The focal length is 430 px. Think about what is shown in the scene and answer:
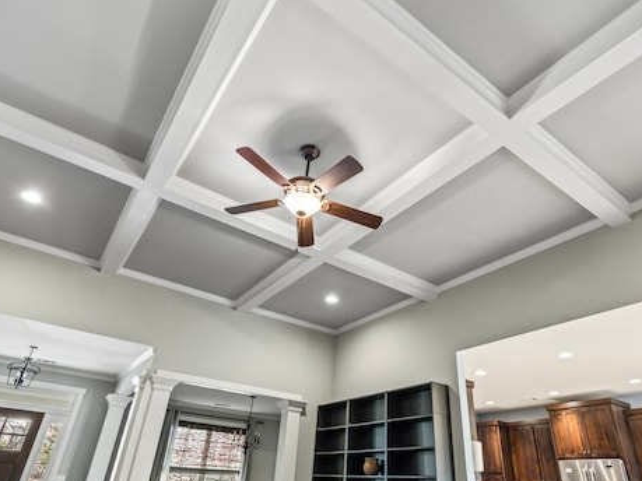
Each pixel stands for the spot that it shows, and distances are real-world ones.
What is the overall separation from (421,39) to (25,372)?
609cm

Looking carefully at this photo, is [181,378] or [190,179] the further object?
[181,378]

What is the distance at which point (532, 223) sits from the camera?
3.47 meters

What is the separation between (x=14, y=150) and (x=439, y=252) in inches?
136

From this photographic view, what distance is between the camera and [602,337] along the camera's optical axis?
4247 millimetres

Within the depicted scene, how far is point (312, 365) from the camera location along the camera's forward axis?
5.71 m

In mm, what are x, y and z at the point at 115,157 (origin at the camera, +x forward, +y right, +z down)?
(3121, -1437, -581)

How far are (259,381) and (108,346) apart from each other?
1.74 metres

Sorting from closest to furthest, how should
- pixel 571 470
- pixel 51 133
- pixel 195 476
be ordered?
pixel 51 133
pixel 571 470
pixel 195 476

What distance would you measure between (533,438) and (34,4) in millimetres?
8614

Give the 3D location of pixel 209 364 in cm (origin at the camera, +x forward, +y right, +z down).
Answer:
(491, -126, 140)

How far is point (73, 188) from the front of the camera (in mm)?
3525

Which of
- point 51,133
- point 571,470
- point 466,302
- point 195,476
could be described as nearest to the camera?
point 51,133

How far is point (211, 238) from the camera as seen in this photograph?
13.3 ft

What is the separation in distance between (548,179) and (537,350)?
2628mm

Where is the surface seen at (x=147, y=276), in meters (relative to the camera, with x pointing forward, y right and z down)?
(4.85, -1.90, 0.40)

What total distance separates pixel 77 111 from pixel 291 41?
1.51 meters

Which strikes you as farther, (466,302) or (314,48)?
(466,302)

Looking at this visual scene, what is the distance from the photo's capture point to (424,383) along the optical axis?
4.20 m

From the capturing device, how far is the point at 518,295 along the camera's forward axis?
3.81 m

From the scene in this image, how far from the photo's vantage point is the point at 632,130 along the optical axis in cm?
257

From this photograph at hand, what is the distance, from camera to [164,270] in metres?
4.70

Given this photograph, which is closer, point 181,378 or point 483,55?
point 483,55
